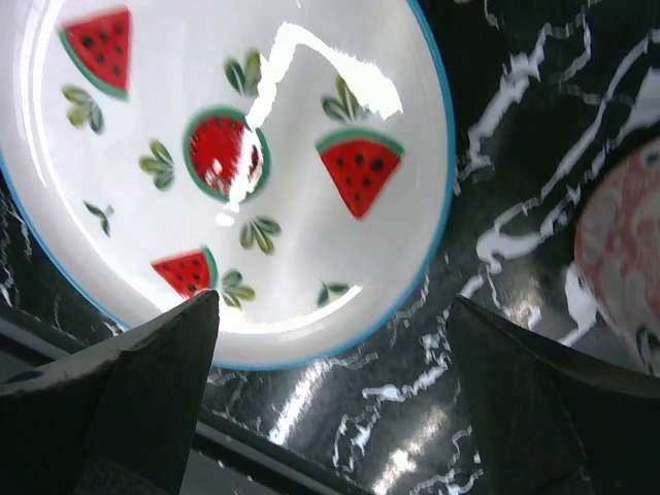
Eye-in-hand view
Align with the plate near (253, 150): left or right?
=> left
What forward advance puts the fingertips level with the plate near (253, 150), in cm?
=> 6.6 cm
